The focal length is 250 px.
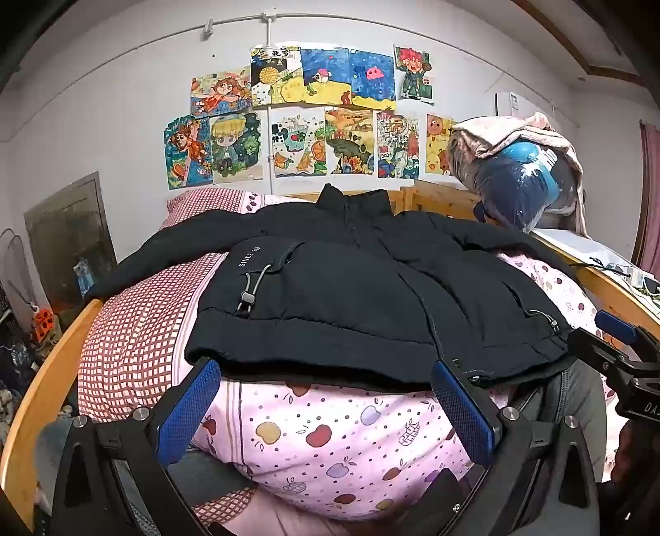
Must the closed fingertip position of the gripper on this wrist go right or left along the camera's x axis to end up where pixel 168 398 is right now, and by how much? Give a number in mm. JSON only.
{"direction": "left", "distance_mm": 58}

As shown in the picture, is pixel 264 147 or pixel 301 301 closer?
pixel 301 301

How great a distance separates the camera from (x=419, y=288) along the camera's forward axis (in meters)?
0.269

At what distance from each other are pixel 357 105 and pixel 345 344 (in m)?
1.275

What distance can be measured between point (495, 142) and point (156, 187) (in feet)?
4.818

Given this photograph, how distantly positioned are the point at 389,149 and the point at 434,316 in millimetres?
1232

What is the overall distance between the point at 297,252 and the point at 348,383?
0.154m

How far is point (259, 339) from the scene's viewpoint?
0.651 feet

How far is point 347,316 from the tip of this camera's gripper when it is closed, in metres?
0.096

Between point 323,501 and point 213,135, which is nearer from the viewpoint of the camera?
point 323,501

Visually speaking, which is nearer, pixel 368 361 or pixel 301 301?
pixel 368 361

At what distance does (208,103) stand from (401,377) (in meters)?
1.340

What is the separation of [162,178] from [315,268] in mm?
1231

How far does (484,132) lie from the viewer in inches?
23.18

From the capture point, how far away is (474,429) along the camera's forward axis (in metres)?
0.067

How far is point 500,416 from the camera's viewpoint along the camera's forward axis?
0.205 feet

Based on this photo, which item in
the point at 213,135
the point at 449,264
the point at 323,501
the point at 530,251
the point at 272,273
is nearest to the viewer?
the point at 323,501

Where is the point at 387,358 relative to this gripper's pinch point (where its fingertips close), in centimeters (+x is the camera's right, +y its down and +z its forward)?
(5.0, 2.4, 6.7)

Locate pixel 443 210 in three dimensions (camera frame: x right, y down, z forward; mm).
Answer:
(521, -340, 1010)

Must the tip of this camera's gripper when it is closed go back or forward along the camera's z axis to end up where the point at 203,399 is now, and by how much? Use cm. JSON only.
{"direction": "back", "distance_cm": 3.8}

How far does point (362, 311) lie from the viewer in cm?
23.0

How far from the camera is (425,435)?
0.193m

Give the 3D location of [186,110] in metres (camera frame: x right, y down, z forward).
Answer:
(-0.683, -0.860, 0.874)

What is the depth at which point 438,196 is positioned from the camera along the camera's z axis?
1.054 m

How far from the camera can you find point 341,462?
17.7 centimetres

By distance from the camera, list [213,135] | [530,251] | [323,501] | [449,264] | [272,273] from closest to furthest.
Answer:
[323,501] → [272,273] → [449,264] → [530,251] → [213,135]

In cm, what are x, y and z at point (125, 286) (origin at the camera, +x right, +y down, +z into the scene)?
(-35.9, 0.1, 34.9)
